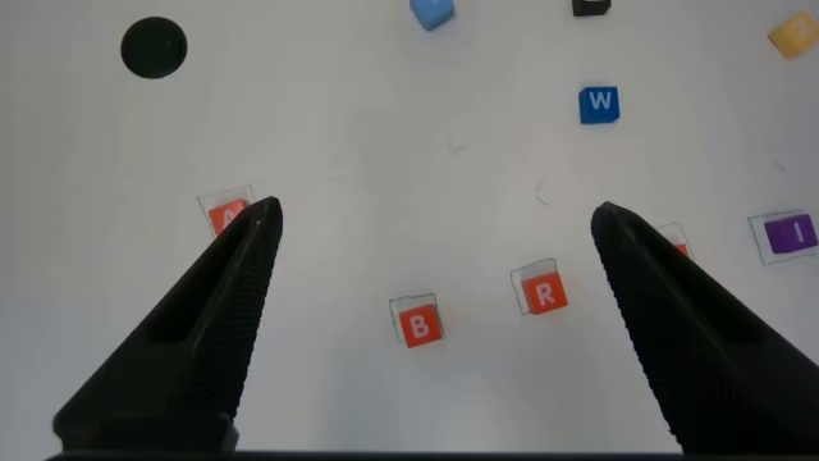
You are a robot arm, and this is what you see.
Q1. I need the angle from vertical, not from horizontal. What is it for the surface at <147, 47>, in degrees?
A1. 89°

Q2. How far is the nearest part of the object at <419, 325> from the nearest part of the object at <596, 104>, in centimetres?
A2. 21.2cm

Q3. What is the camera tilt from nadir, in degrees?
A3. 6°

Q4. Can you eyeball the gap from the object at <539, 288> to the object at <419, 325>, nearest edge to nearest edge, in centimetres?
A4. 7.4cm

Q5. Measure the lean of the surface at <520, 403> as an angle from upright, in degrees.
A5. 90°

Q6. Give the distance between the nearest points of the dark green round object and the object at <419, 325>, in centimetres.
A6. 29.3cm

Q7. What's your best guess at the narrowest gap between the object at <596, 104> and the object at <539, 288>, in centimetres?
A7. 12.6cm

